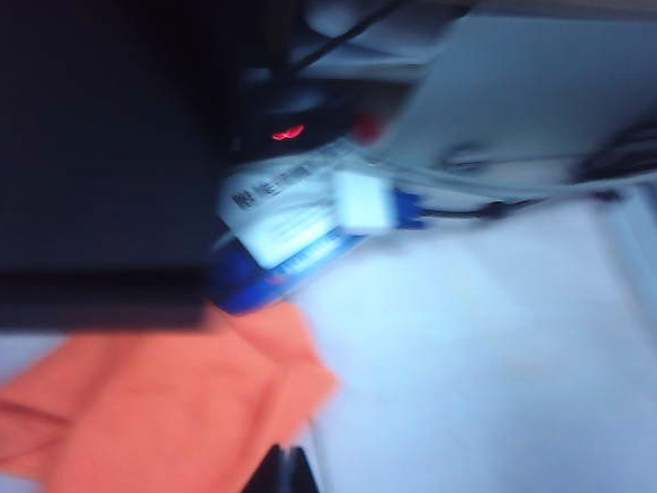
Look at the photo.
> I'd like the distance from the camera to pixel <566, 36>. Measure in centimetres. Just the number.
34.0
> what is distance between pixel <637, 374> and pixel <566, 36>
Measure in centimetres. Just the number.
27.1
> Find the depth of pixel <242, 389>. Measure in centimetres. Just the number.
29.6
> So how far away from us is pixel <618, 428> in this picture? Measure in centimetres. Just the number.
38.7
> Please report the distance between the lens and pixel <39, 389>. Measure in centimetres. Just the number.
28.6
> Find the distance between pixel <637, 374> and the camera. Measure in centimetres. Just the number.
41.2
